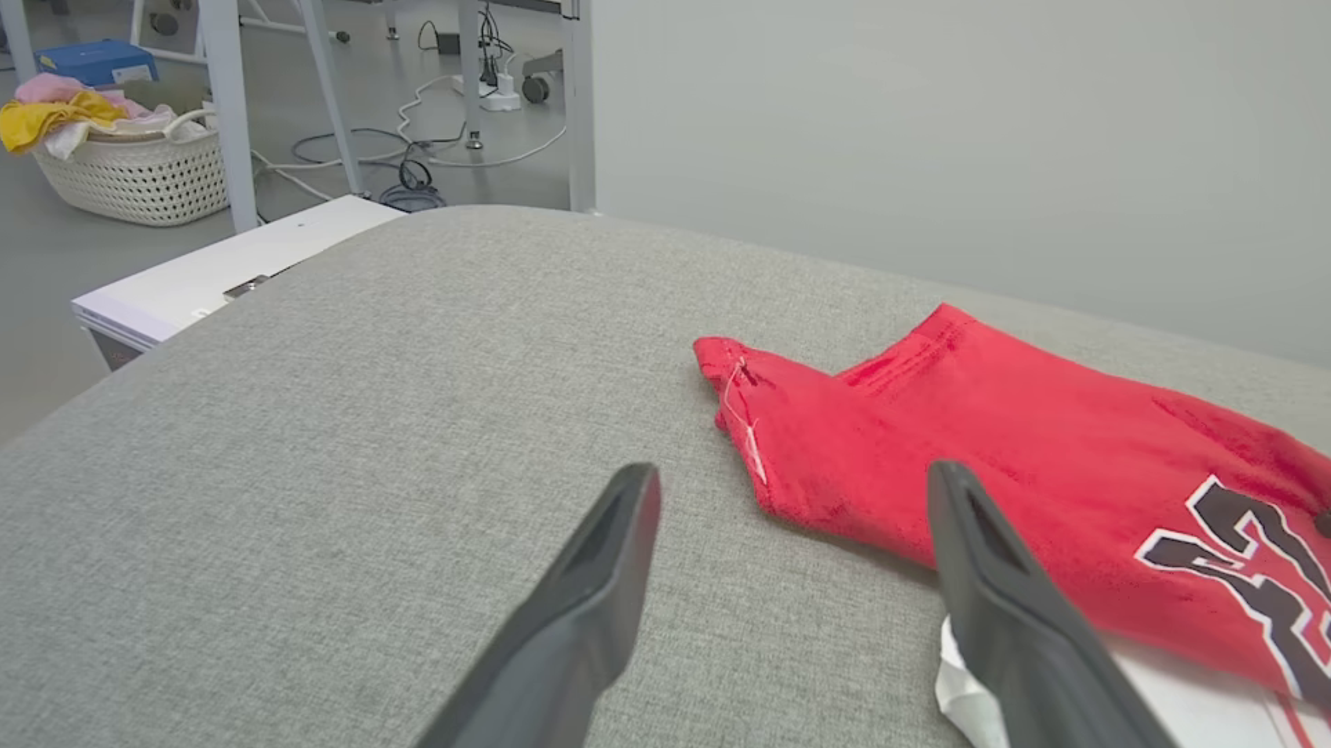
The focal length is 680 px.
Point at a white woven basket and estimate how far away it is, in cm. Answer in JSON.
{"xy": [148, 180], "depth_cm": 98.9}
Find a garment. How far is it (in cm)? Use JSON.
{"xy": [1160, 493], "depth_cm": 24.2}
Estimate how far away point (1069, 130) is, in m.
0.55
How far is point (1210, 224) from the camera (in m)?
0.57
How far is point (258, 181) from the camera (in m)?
1.22
